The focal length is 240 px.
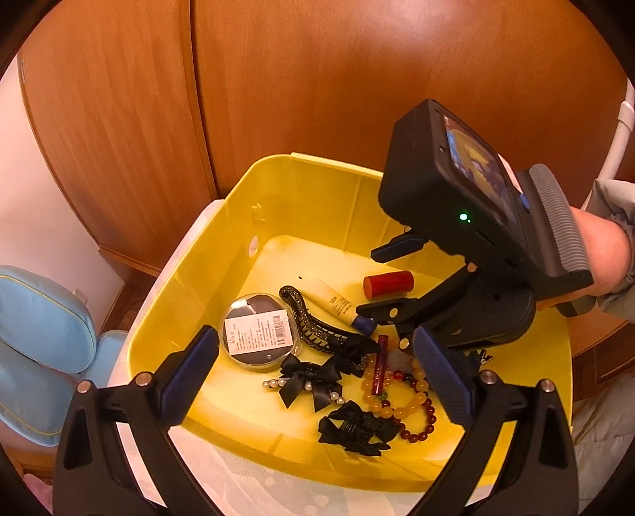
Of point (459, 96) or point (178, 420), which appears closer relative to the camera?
point (178, 420)

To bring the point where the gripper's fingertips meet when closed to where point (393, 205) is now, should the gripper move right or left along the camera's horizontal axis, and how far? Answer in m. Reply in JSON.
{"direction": "right", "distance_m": 0.025}

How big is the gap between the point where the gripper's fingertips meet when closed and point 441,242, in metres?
0.080

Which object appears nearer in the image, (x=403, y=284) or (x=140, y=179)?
(x=403, y=284)

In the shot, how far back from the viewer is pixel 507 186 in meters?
0.076

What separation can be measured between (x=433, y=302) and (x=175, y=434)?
259 millimetres

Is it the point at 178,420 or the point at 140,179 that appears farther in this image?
the point at 140,179

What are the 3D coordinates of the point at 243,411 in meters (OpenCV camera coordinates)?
(-0.067, 0.140, 0.187)

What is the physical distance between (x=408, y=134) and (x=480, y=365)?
0.700 feet

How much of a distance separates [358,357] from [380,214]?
143 millimetres

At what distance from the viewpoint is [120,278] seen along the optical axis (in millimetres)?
899

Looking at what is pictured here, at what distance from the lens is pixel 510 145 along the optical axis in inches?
7.85

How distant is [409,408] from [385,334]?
81 millimetres

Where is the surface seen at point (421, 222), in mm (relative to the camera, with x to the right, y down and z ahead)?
(35, -12, 73)

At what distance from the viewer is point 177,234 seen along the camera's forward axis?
482 millimetres

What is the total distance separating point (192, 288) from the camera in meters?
0.165

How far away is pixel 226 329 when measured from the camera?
21.1 centimetres

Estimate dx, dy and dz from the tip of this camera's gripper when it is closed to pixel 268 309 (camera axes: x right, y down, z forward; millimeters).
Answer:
(-44, 11, 93)

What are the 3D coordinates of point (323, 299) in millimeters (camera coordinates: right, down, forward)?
(9, 41, 249)

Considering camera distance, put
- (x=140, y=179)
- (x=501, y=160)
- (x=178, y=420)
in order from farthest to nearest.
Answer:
1. (x=140, y=179)
2. (x=501, y=160)
3. (x=178, y=420)

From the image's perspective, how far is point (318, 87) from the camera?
0.727ft

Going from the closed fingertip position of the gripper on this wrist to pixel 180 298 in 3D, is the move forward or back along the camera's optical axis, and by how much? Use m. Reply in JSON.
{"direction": "forward", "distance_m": 0.021}

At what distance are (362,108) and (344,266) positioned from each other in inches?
7.40

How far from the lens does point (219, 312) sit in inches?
8.75

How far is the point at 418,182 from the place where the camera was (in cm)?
6.4

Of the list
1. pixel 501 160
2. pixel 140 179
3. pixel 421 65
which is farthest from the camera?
pixel 140 179

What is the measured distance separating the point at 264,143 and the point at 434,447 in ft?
1.365
